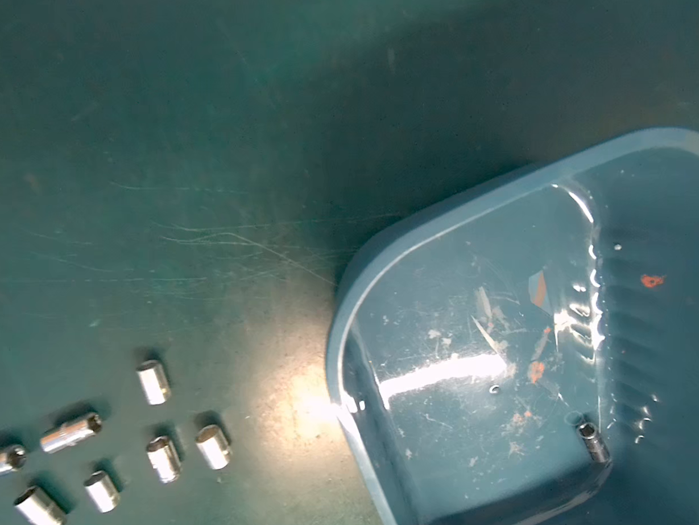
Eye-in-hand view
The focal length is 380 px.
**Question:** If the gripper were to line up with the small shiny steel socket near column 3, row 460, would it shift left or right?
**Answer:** I'd say left.

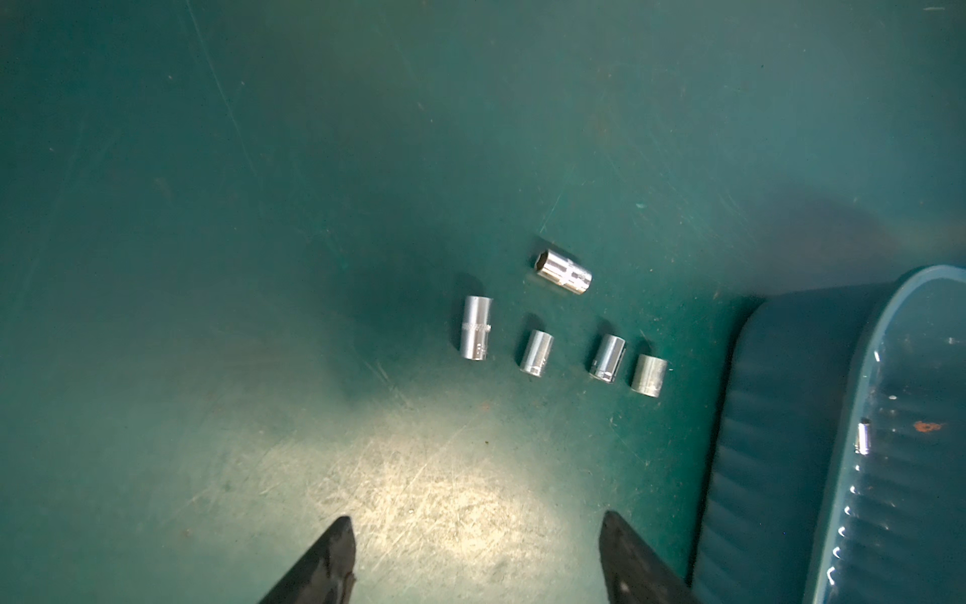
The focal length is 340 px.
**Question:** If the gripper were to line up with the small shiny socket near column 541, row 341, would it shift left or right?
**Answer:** I'd say right.

